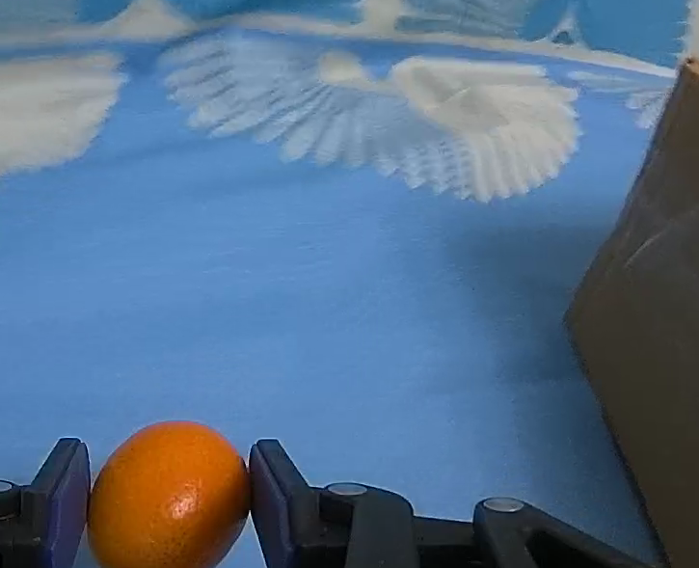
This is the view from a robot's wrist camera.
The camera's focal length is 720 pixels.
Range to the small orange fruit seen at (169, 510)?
The small orange fruit seen at (169, 510) sits about 5.2 inches away.
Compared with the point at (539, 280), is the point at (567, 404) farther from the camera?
No.
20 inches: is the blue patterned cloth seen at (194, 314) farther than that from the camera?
No.
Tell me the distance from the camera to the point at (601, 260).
Roughly 11.8 inches from the viewpoint.
